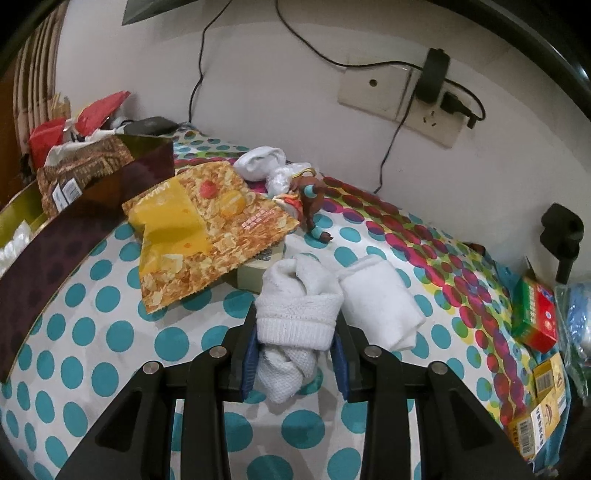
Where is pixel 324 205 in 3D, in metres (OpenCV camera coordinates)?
(0.036, -0.055, 0.272)

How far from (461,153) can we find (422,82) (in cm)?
11.6

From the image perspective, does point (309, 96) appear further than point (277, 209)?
Yes

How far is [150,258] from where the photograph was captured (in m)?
0.130

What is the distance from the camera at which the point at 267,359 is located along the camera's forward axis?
89 mm

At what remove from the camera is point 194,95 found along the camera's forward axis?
0.355 meters

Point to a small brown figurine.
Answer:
(310, 203)

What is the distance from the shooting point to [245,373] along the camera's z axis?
7.4cm

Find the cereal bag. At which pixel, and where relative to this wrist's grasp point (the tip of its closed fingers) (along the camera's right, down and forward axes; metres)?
(207,229), offset (-0.066, -0.052, 0.031)

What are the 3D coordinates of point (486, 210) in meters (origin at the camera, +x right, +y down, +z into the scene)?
(0.285, -0.060, 0.245)

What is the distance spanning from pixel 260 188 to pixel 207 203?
115mm

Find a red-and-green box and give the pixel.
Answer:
[536,318]

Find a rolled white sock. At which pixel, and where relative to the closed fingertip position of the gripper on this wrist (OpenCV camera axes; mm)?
[296, 318], offset (-1, -8, -36)

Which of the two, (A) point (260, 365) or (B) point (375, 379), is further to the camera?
(A) point (260, 365)

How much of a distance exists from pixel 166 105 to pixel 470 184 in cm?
63.0

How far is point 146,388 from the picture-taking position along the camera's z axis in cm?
5.2

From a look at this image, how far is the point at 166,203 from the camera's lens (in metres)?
0.153

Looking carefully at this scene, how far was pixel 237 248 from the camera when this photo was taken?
0.492ft

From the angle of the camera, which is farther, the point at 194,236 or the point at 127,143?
the point at 127,143

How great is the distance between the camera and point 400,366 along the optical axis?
0.223ft

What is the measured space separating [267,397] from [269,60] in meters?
0.414
